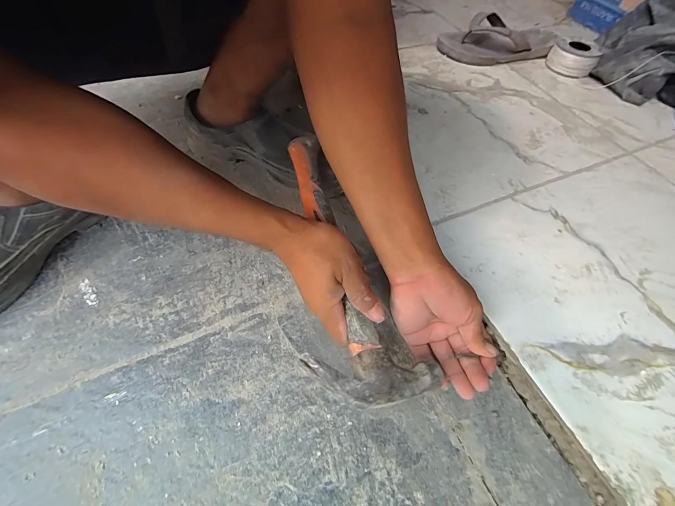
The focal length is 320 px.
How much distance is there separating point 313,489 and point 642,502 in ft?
0.864

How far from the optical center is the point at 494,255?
37.2cm

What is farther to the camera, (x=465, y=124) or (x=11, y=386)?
(x=465, y=124)

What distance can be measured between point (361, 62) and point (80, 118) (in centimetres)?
21.2

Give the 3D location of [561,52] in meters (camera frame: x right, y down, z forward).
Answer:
(0.438, -0.393, 0.624)

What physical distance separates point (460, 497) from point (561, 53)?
770 millimetres

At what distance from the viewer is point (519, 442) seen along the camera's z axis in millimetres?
309

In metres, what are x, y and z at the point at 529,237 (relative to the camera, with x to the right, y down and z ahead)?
(0.236, -0.019, 0.392)

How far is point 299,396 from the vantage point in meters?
0.322

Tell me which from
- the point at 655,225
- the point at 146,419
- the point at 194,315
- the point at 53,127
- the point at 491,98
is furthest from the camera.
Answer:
the point at 491,98

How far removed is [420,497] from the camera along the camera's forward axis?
0.927 feet

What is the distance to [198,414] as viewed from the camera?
0.308m

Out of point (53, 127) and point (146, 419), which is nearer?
point (53, 127)

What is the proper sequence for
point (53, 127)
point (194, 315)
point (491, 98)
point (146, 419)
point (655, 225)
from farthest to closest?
1. point (491, 98)
2. point (655, 225)
3. point (194, 315)
4. point (146, 419)
5. point (53, 127)

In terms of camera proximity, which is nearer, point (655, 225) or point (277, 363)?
point (277, 363)

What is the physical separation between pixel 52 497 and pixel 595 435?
465mm

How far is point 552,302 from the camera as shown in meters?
0.342

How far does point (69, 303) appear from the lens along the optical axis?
14.25 inches

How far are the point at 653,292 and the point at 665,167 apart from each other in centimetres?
26.9

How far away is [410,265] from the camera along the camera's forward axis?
30.5cm

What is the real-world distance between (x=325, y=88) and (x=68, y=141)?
0.193m

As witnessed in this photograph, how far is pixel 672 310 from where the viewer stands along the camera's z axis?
0.346 m

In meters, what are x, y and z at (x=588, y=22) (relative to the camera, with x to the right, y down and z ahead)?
(0.612, -0.562, 0.776)
